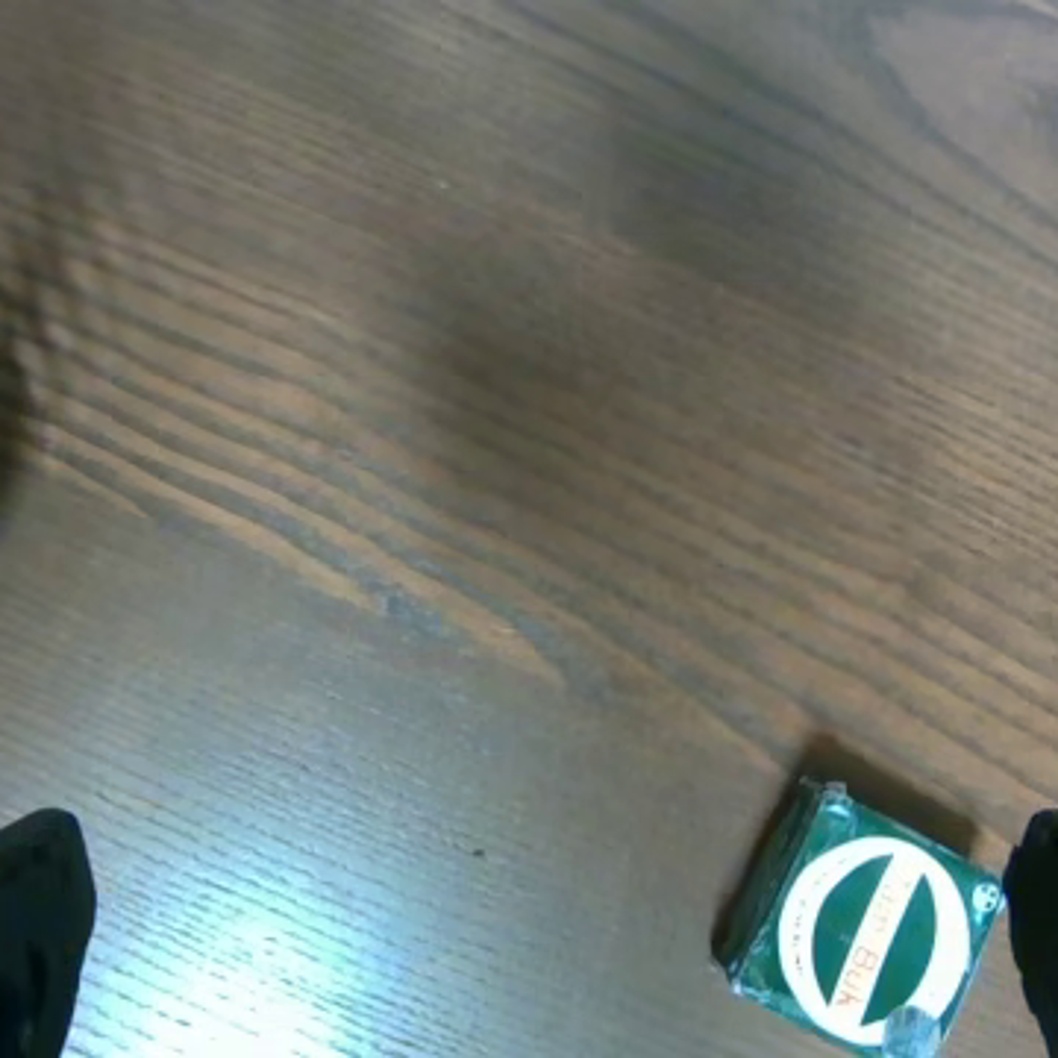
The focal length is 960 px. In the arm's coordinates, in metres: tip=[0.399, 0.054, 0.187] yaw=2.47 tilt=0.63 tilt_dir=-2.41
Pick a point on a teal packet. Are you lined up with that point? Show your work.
Teal packet: pixel (865, 909)
Spot straight below the gripper: (459, 746)
Offset right in the image: about 0.114 m
Offset up in the image: about -0.044 m
Image right, in the arm's axes = (cos(yaw), sin(yaw)) = (cos(2.47), sin(2.47)) = (-0.783, 0.622)
Image up, in the arm's axes = (-sin(yaw), cos(yaw)) = (-0.622, -0.783)
Move = offset right * image right + offset up * image up = 0.114 * (-0.783, 0.622) + (-0.044) * (-0.622, -0.783) = (-0.062, 0.105) m
Target = tip + move = (0.399, 0.054) + (-0.062, 0.105) = (0.337, 0.159) m
Distance to move = sqrt((-0.062)^2 + 0.105^2) = 0.122 m
Lined up (within 0.02 m)? 0.122 >= 0.02, so no
